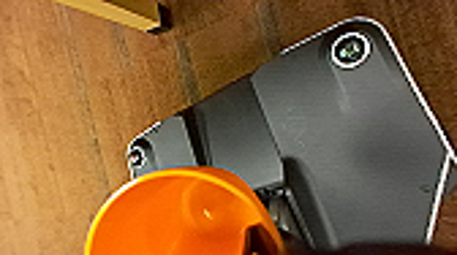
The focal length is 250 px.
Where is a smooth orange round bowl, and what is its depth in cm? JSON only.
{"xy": [183, 210], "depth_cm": 17.2}
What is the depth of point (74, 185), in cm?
125.6
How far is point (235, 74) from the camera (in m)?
0.797
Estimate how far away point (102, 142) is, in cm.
112.9
